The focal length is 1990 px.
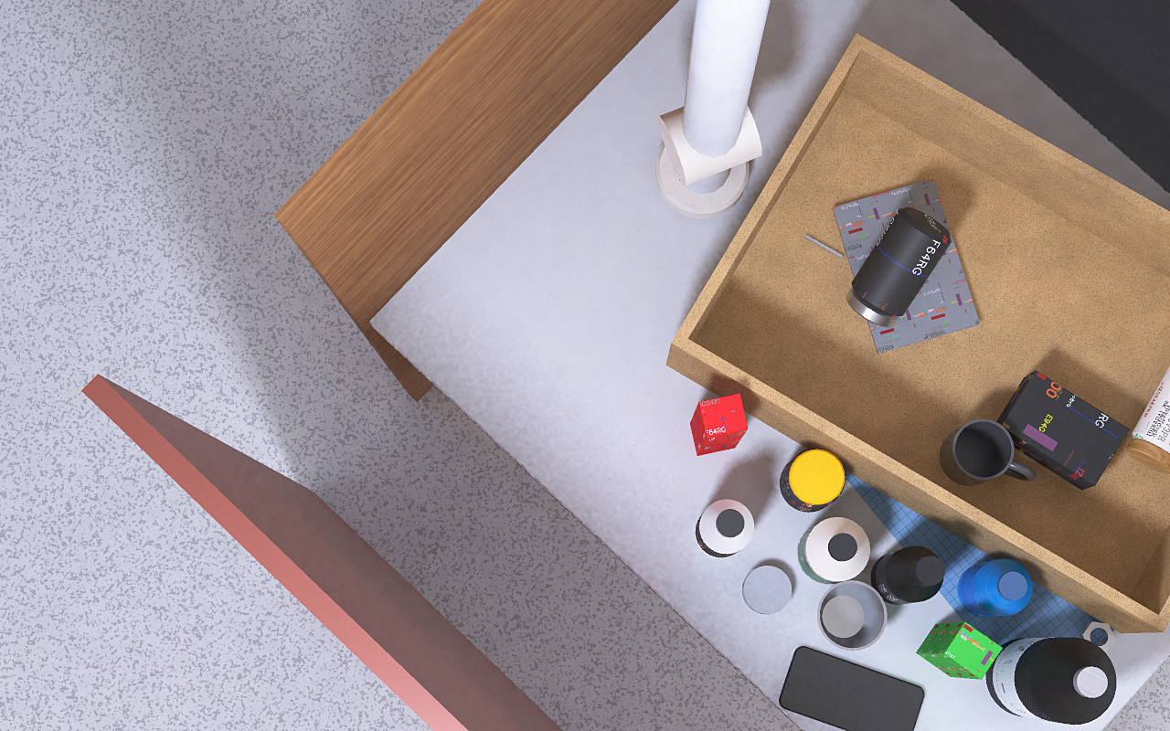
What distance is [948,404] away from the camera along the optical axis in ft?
7.519

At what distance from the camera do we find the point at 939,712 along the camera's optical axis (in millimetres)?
2246

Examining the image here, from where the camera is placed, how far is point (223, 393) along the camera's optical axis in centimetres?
301.6

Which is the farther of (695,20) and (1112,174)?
(1112,174)

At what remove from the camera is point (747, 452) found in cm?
228.9

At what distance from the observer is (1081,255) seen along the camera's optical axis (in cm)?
231.5

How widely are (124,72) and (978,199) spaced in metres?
1.423

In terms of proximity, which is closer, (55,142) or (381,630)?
(381,630)

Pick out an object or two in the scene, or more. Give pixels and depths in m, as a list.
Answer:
- mug (981, 454): 2.279 m
- bottle (908, 576): 2.087 m

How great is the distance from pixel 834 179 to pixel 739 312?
0.194m

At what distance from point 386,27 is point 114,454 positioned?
2.550 ft

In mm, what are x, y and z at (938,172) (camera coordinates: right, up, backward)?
(414, 226, -2330)

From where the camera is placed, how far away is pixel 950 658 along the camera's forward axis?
207.5cm

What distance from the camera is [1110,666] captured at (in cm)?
201.1

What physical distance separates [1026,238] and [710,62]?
0.654 metres

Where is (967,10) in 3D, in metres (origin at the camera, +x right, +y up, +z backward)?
(0.481, 0.446, -2.501)

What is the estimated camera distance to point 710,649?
2.957 m

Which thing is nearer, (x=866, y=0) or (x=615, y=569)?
(x=866, y=0)
